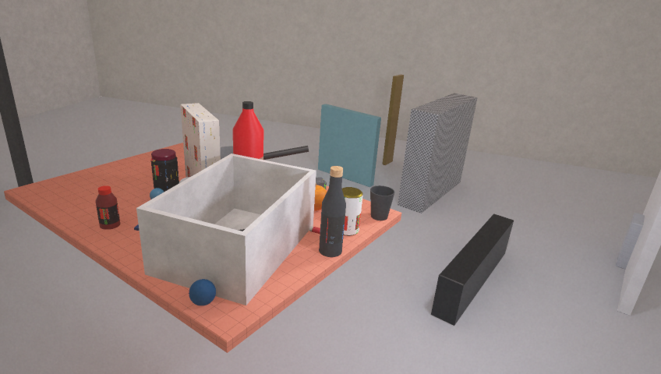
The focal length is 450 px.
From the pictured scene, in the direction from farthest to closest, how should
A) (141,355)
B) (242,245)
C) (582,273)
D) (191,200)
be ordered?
(582,273), (141,355), (191,200), (242,245)

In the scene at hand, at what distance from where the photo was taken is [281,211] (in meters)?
1.027

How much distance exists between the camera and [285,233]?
1078 millimetres

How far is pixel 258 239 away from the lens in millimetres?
935

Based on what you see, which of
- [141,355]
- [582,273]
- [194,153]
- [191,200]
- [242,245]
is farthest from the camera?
[582,273]

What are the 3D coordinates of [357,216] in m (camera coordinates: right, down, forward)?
(0.073, 0.079, 1.212)

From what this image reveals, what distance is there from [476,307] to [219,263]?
1621 mm

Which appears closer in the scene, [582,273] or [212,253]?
[212,253]

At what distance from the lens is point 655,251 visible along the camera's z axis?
2.040 metres

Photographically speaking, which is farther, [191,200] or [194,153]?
[194,153]

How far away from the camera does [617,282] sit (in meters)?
2.448

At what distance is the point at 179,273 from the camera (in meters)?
0.976

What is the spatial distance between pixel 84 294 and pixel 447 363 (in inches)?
64.99

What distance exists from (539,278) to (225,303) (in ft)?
6.666

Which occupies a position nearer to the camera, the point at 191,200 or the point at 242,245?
the point at 242,245

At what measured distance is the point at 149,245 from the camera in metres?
0.976

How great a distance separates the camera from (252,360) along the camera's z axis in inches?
70.10

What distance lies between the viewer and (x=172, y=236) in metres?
0.941

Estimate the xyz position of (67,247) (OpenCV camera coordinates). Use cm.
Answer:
(-141.7, 32.5, 240.8)

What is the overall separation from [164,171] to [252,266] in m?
0.567

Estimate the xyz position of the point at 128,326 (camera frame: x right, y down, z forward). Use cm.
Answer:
(-86.2, 59.3, 190.7)

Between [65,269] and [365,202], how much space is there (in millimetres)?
1689

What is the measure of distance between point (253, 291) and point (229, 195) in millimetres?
398
